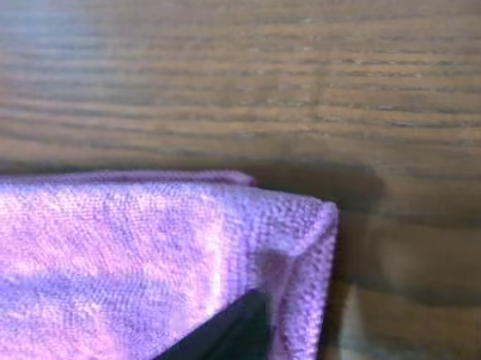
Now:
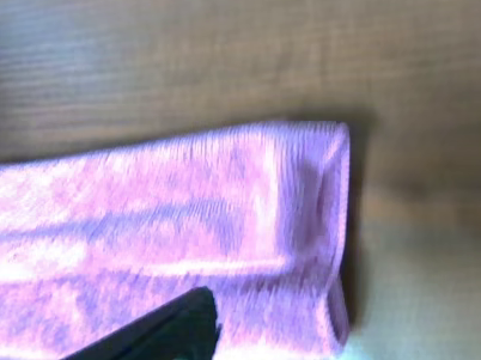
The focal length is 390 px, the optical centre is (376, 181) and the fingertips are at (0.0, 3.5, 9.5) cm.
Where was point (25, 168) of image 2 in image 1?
out of view
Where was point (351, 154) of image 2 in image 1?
[337, 243]
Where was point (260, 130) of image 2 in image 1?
[212, 190]
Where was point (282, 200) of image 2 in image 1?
[226, 297]
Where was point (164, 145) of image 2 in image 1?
[74, 187]
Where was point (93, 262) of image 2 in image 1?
out of view
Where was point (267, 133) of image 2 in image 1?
[221, 196]
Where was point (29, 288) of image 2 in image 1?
out of view
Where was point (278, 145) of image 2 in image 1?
[233, 217]
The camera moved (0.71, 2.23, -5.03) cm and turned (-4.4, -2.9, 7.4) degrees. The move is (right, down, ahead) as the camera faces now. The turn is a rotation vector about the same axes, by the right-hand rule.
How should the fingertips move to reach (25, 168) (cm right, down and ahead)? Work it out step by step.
Match in image 1: out of view, so can't triangulate
Estimated depth: about 21.3 cm
Right of the camera: about -19.5 cm
Down from the camera: about -0.7 cm
Offset = (right, down, depth) - fingertips = (-19.5, -0.7, 21.3) - (0.0, 3.5, 9.5) = (-19.5, -4.2, 11.8) cm
Is that point where the fingertips would close? no
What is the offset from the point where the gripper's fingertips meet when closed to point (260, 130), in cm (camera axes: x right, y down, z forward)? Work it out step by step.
Match in image 1: (212, 190)
Lens distortion: small
With the camera's turn undone = (212, 190) rotated by (4.4, 2.9, -7.4) degrees = (235, 180)
Shift in y = 180 - 130 = 50 px
Pixels from centre = 180 - 181 = -1 px
Depth = (focal length * move down - pixels from centre * move ahead) / shift = (390 * 2.23 - (-1) * (-5.03)) / 50 = (869.7 - 5.03) / 50 = 864.67 / 50 = 17.3 cm
Right of the camera = (x - centre x) * depth / focal length = (260 - 376) * 17.3 / 390 = -5.1 cm
Down from the camera = (y - centre y) * depth / focal length = (130 - 181) * 17.3 / 390 = -2.3 cm
Offset = (right, down, depth) - fingertips = (-5.1, -2.3, 17.3) - (0.0, 3.5, 9.5) = (-5.1, -5.8, 7.8) cm
Is that point where the fingertips would close? no
